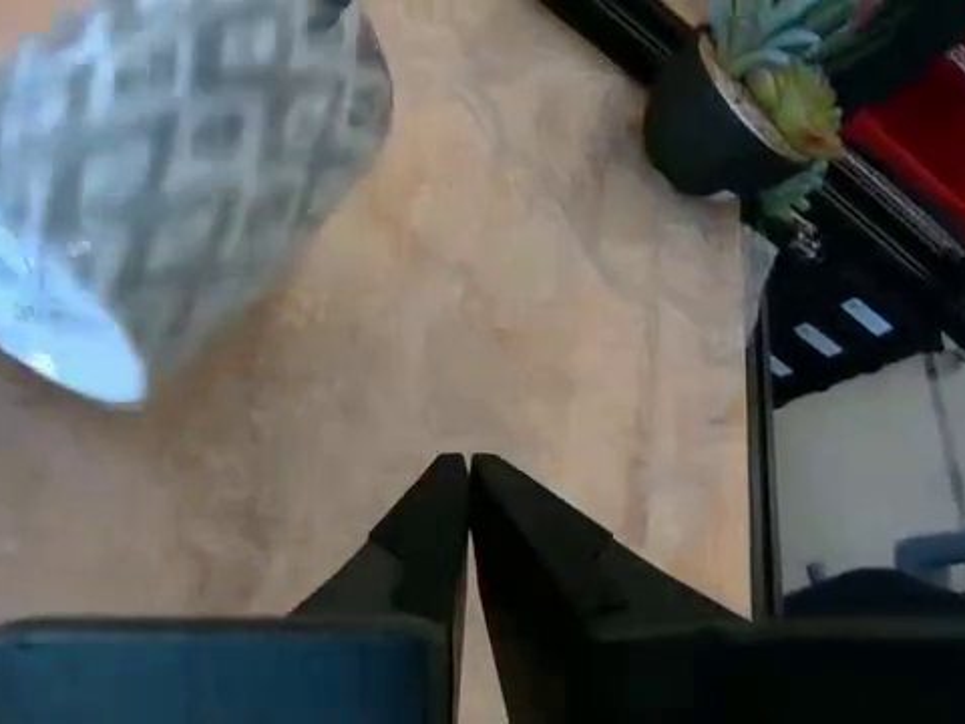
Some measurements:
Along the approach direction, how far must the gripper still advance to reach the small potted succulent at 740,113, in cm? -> 26.0
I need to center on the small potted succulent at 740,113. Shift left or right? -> right
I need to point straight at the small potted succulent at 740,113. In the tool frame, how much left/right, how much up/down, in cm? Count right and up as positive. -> (15.8, 6.5)
